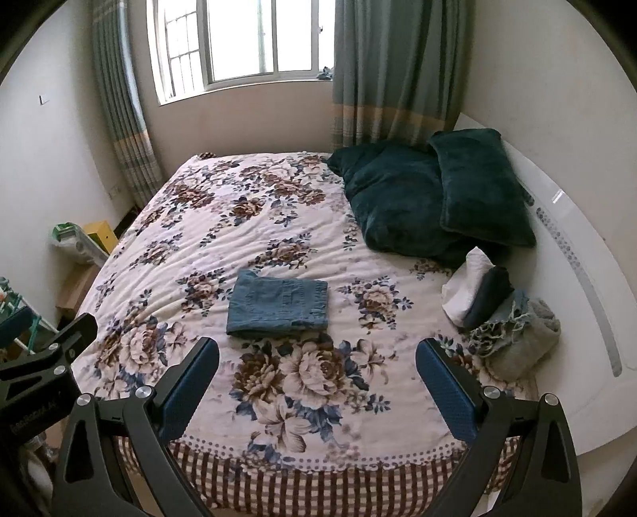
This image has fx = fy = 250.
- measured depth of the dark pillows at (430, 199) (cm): 82.5
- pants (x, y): (279, 304)
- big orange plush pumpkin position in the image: Not found
